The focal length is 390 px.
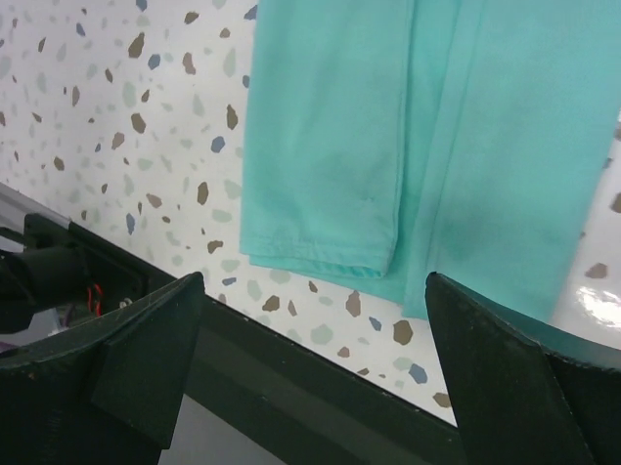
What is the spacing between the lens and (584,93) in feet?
0.674

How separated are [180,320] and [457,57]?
8.52 inches

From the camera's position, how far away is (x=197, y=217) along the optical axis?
34.7 cm

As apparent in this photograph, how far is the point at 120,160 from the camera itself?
1.249 feet

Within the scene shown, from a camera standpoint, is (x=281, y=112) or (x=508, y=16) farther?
(x=281, y=112)

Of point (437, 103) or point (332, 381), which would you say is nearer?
point (437, 103)

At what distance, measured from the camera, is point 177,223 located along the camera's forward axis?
35.9 centimetres

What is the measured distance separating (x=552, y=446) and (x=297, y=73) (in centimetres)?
26.7

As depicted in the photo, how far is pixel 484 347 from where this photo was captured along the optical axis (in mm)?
97

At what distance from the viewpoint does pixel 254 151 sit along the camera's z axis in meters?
0.308

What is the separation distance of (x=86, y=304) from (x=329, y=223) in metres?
0.303

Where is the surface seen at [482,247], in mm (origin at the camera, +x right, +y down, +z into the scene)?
(109, 10, 241)

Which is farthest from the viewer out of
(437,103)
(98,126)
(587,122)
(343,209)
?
(98,126)

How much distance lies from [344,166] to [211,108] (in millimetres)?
128

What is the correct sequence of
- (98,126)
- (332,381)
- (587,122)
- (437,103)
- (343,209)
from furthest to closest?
(98,126), (332,381), (343,209), (437,103), (587,122)

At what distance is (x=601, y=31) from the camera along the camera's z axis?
0.651 feet

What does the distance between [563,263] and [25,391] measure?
0.829 feet

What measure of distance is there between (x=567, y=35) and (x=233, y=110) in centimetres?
22.8

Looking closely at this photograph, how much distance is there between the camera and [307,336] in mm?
312

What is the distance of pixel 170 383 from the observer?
116 millimetres

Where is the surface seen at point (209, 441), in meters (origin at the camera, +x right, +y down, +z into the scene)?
(-0.101, 0.210, 0.382)

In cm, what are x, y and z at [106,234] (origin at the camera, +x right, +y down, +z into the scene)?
(-21.6, 0.3, 40.9)

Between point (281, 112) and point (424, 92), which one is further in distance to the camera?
point (281, 112)
